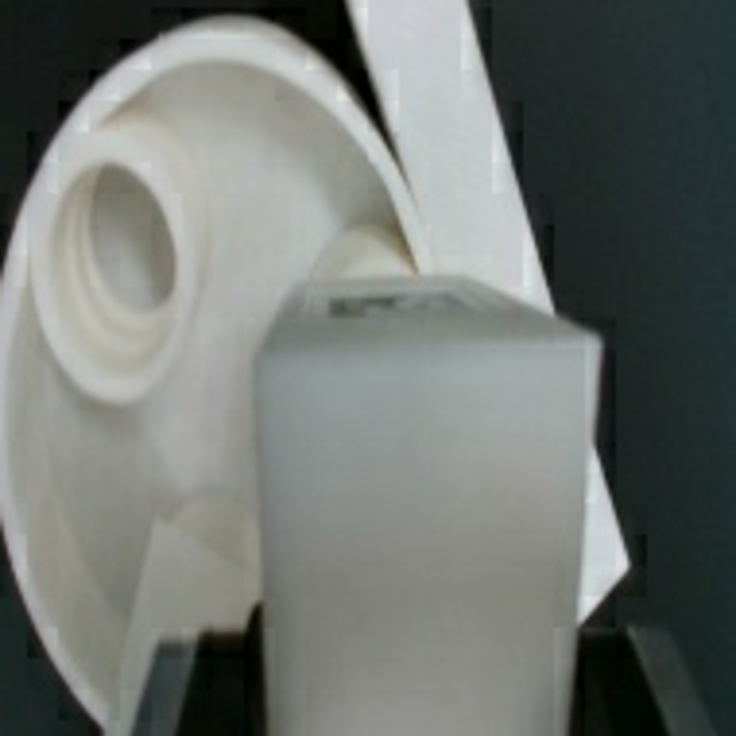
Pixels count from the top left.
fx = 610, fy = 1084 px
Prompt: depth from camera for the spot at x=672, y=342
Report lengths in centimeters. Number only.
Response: 17.5

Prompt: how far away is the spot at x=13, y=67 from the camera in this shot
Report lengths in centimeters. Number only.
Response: 14.6

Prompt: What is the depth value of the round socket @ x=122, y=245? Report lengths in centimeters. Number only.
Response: 14.7

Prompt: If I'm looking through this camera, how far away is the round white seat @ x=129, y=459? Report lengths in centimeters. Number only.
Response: 15.6

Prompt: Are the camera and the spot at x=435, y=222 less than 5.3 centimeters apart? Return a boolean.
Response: false

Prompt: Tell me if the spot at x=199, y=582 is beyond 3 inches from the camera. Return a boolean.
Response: true

